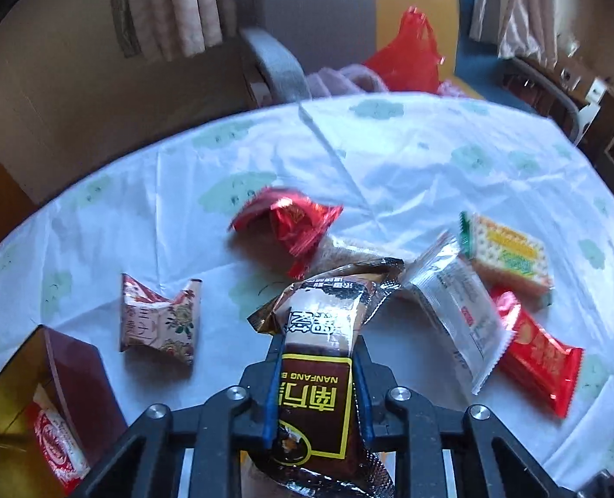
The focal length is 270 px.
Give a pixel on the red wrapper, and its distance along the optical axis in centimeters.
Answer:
(292, 223), 17.0 centimeters

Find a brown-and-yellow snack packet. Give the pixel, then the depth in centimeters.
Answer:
(318,377), 9.8 centimeters

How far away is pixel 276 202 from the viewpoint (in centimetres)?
17.0

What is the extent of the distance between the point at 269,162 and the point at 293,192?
6.9 cm

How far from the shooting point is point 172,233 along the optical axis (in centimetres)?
19.7

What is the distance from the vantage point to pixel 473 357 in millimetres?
129

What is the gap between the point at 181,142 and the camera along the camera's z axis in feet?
0.845

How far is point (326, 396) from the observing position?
3.60 inches

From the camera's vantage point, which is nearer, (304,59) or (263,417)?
(263,417)

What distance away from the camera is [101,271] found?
0.589 feet

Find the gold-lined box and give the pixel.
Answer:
(18,407)

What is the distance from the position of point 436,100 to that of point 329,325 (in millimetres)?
360

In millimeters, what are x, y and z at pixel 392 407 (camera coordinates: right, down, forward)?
(25, 47, 67)

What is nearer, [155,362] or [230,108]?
[155,362]

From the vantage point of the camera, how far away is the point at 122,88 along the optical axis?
0.780m

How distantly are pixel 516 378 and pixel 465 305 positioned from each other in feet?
0.268

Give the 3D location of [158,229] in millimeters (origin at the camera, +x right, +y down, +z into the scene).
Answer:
(-124, -19, 199)

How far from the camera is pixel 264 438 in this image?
2.31 inches

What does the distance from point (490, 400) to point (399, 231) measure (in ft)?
0.470

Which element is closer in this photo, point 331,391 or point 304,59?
point 331,391
